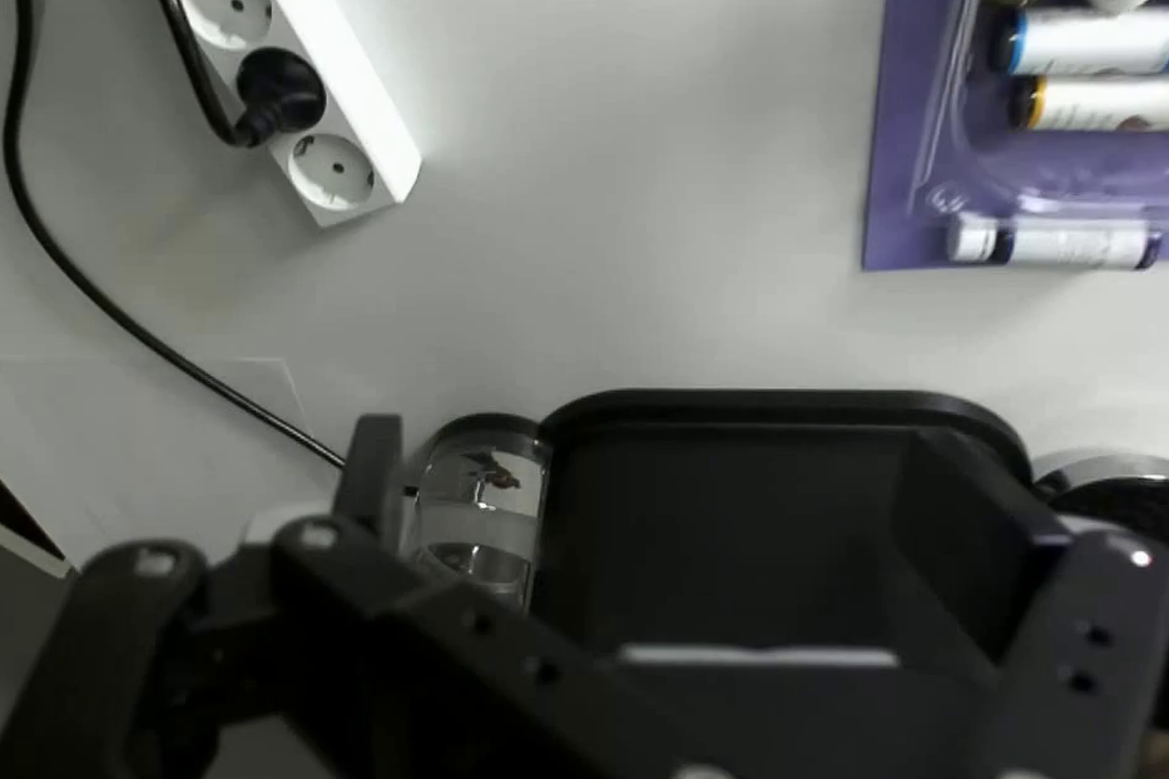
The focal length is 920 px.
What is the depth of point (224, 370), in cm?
56.9
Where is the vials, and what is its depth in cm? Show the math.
Pixel: (1101, 39)
Edge pixels: (1124, 13), (1124, 74)
Span in pixels = 74 - 13 = 61 px
Actual span: about 2.2 cm
Distance from the camera = focal length * actual span / span in pixels = 920 * 2.2 / 61 = 33.2 cm
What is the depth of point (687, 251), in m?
0.455
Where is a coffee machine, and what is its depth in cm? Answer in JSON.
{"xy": [727, 506], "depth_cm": 47.7}
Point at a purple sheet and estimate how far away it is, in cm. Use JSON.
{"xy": [888, 164], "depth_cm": 40.6}
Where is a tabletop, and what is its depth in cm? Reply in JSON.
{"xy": [625, 258], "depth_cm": 46.4}
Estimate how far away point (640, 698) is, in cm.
7.9
